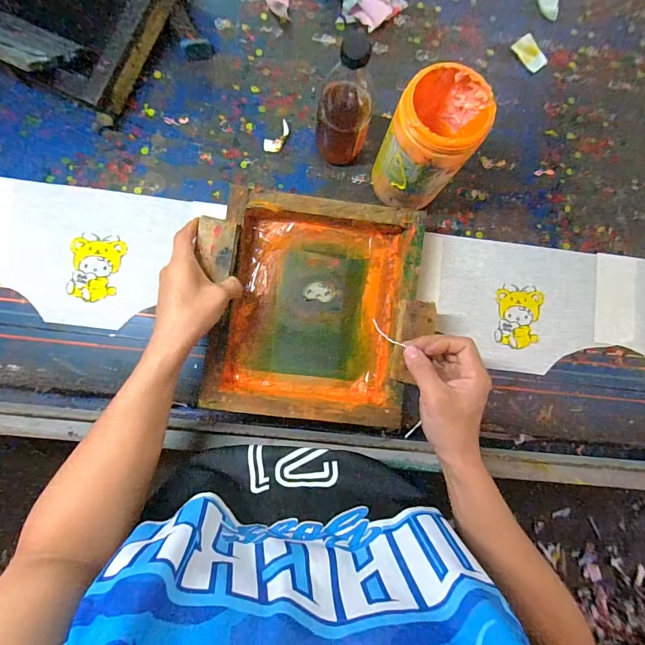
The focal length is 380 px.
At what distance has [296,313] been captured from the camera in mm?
510

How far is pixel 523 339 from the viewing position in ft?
1.728

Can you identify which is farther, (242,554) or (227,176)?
(227,176)

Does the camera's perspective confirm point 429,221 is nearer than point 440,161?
No

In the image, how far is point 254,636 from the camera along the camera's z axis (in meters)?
0.223

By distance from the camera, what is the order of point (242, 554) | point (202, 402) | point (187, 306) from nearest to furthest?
point (242, 554)
point (187, 306)
point (202, 402)

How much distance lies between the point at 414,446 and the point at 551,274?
31.1 cm

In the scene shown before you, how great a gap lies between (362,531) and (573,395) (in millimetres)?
368

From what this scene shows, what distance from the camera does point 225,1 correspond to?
0.541m

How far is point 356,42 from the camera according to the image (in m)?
0.549

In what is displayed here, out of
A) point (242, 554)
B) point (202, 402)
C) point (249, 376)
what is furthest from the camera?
point (249, 376)

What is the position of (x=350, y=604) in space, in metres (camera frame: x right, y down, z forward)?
(0.020, 0.206, 0.277)

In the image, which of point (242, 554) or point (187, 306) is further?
point (187, 306)

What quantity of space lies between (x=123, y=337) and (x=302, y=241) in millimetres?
266

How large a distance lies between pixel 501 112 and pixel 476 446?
479mm

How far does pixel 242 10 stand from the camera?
0.544 meters

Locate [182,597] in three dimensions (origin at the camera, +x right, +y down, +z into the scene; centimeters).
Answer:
(-8.5, 16.6, 22.9)

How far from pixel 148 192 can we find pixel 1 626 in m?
0.461

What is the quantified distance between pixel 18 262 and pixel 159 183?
0.670ft

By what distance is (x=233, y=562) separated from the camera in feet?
0.937

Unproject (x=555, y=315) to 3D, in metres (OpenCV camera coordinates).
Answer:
(0.327, -0.009, 0.532)

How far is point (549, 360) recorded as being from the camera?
529 mm

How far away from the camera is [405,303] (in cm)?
45.8
